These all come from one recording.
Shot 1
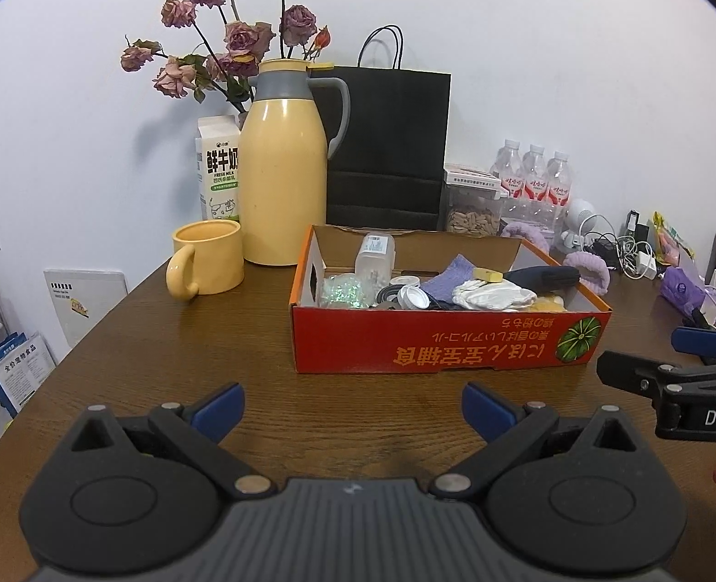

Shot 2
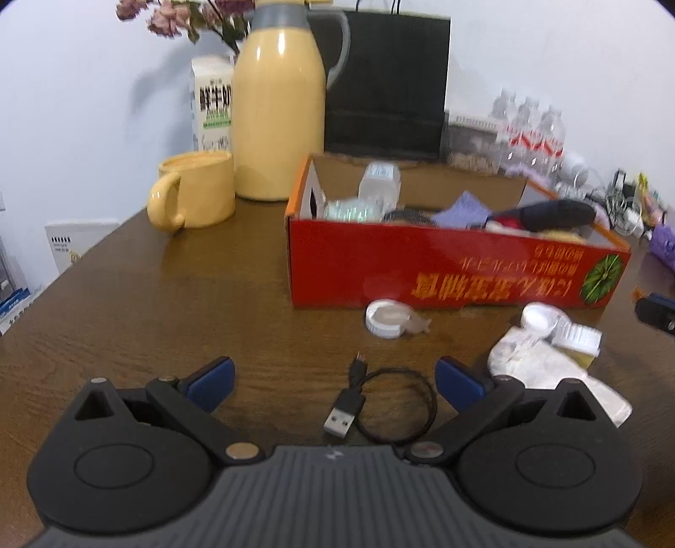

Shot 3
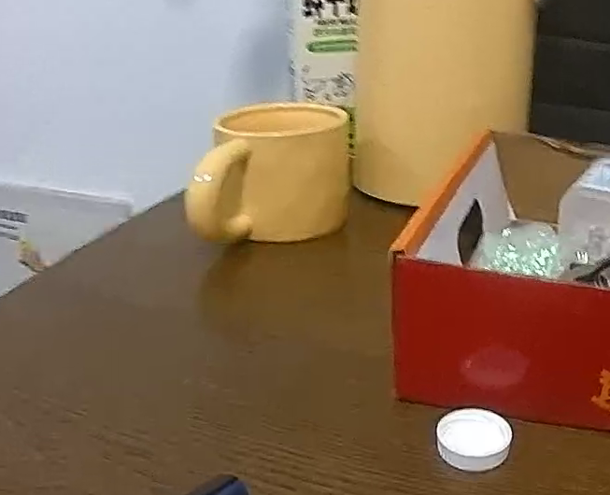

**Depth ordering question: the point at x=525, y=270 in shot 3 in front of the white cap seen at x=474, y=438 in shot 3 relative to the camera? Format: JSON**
{"value": false}

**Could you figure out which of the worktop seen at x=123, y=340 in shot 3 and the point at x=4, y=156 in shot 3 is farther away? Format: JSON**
{"value": "point at x=4, y=156 in shot 3"}

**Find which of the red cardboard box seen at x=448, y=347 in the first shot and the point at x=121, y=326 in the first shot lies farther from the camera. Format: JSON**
{"value": "point at x=121, y=326 in the first shot"}

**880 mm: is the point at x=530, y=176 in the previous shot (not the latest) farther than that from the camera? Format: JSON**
{"value": false}

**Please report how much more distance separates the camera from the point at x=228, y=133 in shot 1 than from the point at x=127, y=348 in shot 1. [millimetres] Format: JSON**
{"value_mm": 208}

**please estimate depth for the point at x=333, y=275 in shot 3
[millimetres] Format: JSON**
{"value_mm": 425}

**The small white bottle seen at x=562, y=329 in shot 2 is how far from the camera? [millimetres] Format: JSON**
{"value_mm": 179}

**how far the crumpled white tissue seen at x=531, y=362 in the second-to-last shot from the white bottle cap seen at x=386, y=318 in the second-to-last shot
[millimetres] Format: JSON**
{"value_mm": 100}

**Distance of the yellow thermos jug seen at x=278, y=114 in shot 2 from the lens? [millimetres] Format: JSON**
{"value_mm": 364}

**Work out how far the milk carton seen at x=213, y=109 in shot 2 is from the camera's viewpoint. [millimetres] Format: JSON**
{"value_mm": 435}

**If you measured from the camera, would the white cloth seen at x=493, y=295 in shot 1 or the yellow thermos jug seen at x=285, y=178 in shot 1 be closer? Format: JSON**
{"value": "white cloth"}

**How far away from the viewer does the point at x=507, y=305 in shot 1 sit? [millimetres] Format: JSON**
{"value_mm": 292}

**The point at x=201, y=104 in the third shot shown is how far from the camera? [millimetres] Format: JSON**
{"value_mm": 918}

